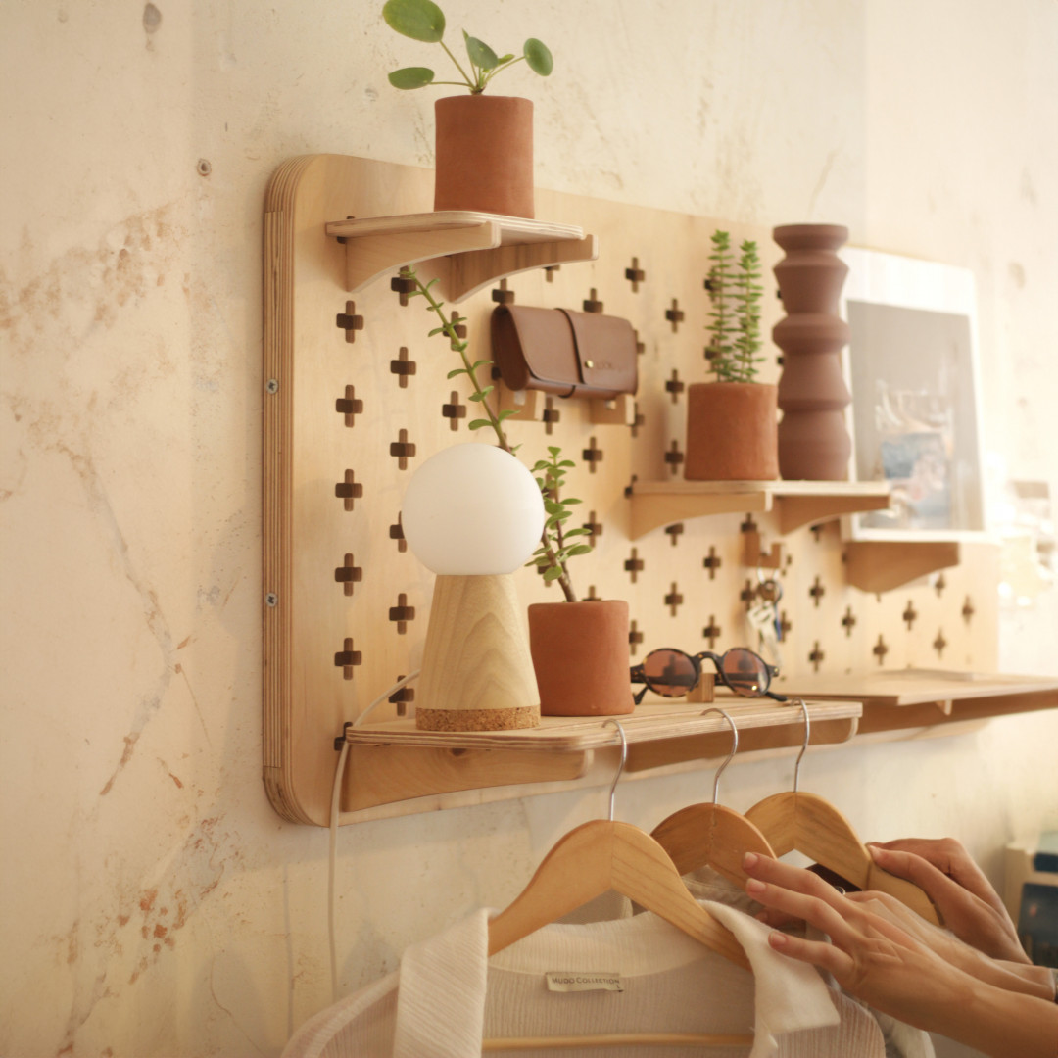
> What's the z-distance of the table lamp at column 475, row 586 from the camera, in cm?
About 171.1cm from the camera.
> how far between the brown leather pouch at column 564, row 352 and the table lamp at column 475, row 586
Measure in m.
Best guess: 0.324m.
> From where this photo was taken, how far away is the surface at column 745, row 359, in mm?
That's 2086mm.
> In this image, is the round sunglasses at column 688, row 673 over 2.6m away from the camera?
no
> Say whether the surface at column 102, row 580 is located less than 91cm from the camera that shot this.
no
